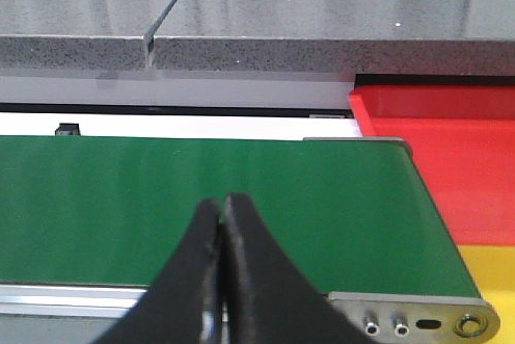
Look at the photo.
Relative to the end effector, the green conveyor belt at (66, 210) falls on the left.
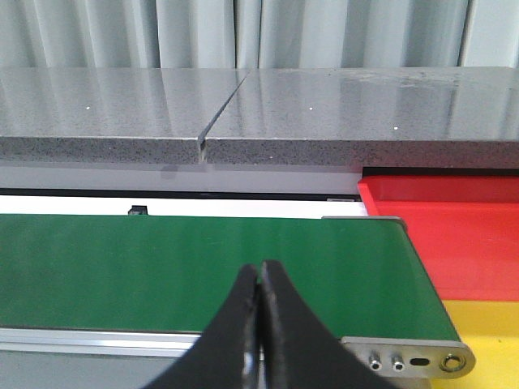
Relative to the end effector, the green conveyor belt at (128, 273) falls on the left.
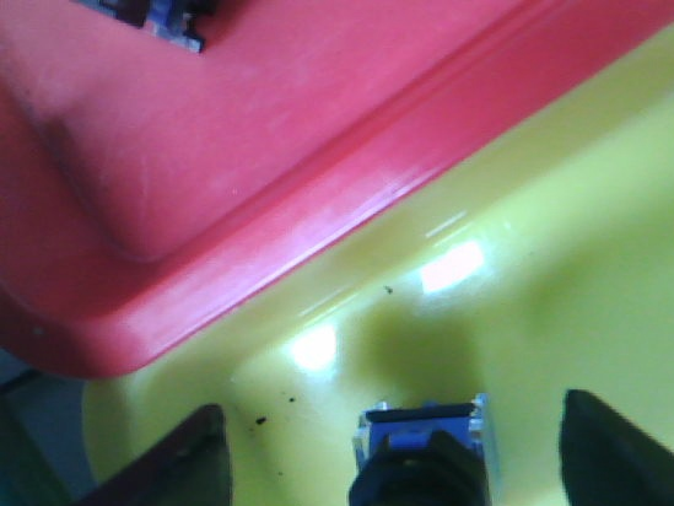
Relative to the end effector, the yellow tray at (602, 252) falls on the right.
